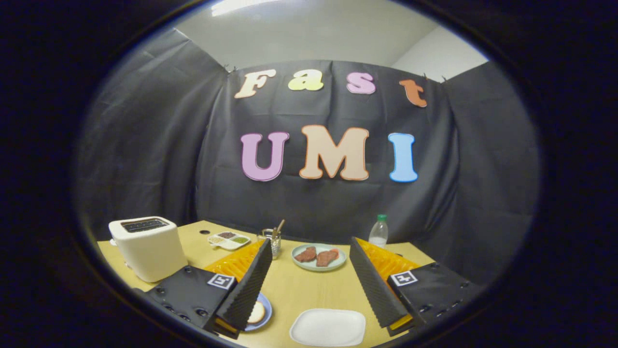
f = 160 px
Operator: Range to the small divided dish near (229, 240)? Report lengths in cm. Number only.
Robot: 60.4
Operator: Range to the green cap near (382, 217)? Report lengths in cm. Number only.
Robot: 48.7
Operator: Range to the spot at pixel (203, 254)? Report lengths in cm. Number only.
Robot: 43.9
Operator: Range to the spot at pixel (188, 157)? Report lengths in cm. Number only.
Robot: 80.0
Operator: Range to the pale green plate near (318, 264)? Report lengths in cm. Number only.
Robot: 49.3
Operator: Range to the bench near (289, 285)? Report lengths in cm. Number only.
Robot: 37.0
